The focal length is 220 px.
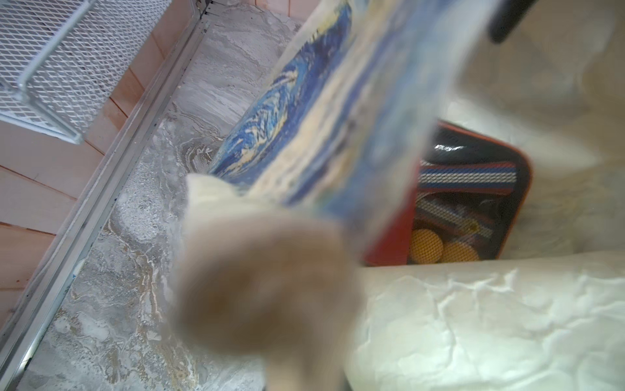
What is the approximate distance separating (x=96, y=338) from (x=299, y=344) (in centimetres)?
29.1

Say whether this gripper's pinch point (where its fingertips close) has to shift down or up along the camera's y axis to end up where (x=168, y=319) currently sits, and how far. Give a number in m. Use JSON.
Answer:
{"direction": "down", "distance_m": 0.073}

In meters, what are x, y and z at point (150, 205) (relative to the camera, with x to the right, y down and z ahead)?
(-0.197, 0.006, 0.275)

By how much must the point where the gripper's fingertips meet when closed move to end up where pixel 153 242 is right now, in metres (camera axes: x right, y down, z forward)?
(-0.184, -0.003, 0.168)

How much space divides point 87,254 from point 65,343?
0.084m

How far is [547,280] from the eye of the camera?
0.088 m

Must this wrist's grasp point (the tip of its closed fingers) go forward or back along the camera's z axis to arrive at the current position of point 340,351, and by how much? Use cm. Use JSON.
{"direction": "back", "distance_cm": 2.3}

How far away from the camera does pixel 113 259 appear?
0.253 m

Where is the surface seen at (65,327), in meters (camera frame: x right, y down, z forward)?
(-0.255, 0.125, 0.229)

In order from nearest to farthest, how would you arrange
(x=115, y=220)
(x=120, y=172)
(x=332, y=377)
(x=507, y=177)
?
(x=332, y=377)
(x=507, y=177)
(x=115, y=220)
(x=120, y=172)

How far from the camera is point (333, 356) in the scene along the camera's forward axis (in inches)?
2.87

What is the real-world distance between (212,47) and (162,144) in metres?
0.181

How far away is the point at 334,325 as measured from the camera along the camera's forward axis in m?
0.072

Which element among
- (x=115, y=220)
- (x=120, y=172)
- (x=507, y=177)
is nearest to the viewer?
(x=507, y=177)

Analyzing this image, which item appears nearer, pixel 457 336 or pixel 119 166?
pixel 457 336

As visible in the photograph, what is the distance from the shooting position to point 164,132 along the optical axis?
0.307 metres

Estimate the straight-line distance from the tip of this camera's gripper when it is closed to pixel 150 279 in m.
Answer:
0.240

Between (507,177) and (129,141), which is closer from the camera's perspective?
(507,177)

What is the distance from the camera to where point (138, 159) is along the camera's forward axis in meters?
0.293

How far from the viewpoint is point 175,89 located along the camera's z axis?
33.0 cm

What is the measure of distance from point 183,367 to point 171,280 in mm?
86

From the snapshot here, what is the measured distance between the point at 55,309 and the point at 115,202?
4.66 inches

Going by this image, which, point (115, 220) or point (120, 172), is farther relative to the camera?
point (120, 172)

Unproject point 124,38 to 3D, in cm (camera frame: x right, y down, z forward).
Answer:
(-13.5, -11.2, 16.2)

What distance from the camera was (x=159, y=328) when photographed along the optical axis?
0.238 meters

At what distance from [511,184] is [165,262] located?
336 millimetres

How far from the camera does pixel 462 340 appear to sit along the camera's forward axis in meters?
0.079
